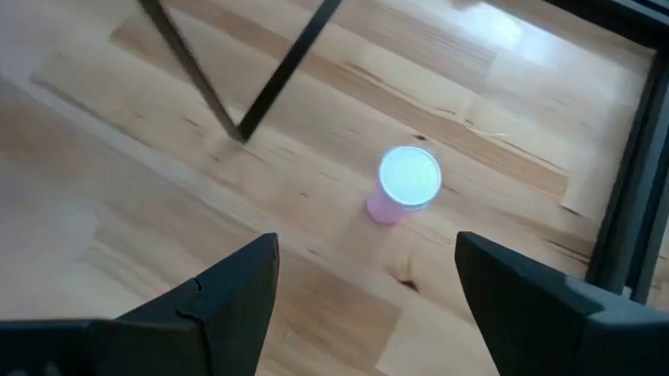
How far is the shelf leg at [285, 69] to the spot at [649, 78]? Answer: Approx. 25.7 cm
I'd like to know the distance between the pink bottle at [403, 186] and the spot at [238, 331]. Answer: Approx. 9.2 cm
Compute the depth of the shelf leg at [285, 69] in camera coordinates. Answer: Approx. 23.0 cm
